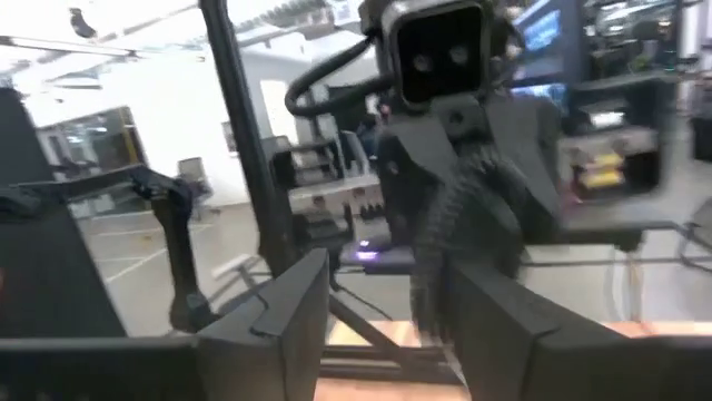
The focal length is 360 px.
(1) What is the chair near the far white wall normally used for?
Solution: Sitting on.
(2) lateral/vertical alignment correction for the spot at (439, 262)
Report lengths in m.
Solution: 0.015 metres right / 0.001 metres up.
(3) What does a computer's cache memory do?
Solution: It keeps frequently used data close to the processor so it can be reached faster.
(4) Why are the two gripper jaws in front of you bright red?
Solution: They're black, not red.
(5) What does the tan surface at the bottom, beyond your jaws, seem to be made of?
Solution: It looks like it is made of wood.
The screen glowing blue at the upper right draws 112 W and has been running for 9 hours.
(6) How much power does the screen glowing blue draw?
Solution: 112 W.
